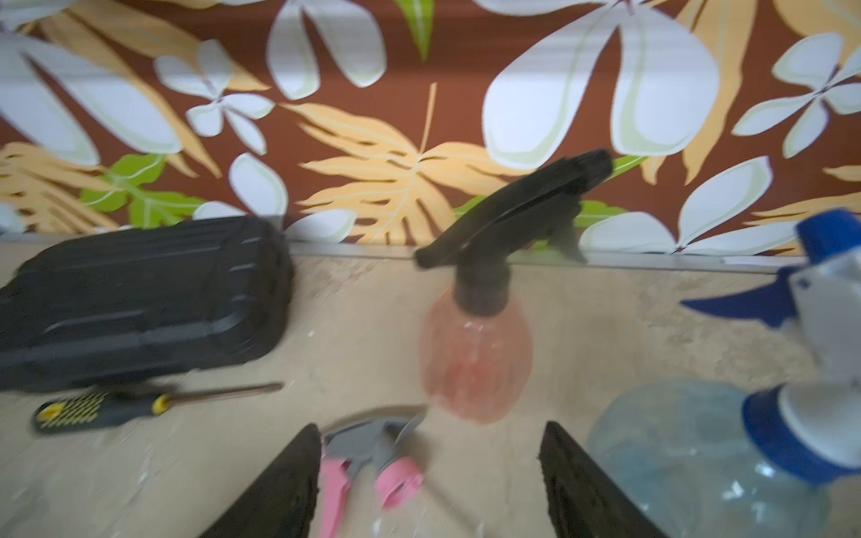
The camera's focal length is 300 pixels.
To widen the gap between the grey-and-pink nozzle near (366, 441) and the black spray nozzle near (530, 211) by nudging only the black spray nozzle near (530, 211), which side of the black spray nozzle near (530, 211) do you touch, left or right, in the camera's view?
Left.
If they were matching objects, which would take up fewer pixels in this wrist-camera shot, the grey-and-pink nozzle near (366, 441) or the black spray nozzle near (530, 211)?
The grey-and-pink nozzle.
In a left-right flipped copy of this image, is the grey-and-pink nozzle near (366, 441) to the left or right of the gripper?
Right.
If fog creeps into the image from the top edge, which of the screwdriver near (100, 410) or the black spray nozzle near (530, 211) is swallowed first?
The black spray nozzle.
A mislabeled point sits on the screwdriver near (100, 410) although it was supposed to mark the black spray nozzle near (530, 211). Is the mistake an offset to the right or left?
Left.
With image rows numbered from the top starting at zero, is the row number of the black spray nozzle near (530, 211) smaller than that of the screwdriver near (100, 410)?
Yes.
